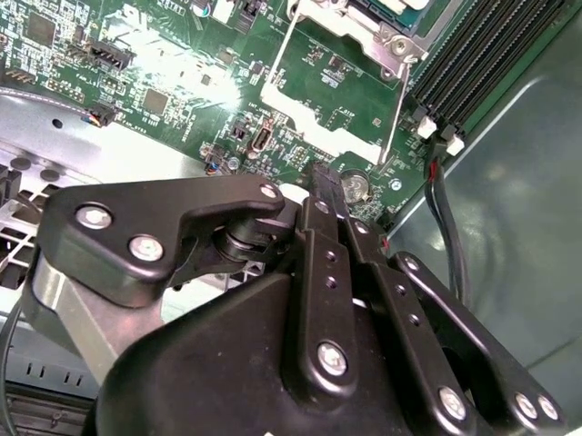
[request] closer one? the cpu cover at x=300, y=108 / the coin battery at x=358, y=186
[reply] The closer one is the cpu cover.
[request] closer one? the point at x=159, y=43 / the point at x=556, y=258
[reply] The closer one is the point at x=556, y=258.
[request] closer one? the point at x=249, y=142 / the point at x=279, y=283
[reply] The closer one is the point at x=279, y=283.
[request] closer one? the point at x=165, y=208 / the point at x=201, y=87
[reply] The closer one is the point at x=165, y=208.
[request] Is the point at x=433, y=281 at less than 20 centimetres from the camera? Write 1 for yes and 0 for no.
[reply] 1
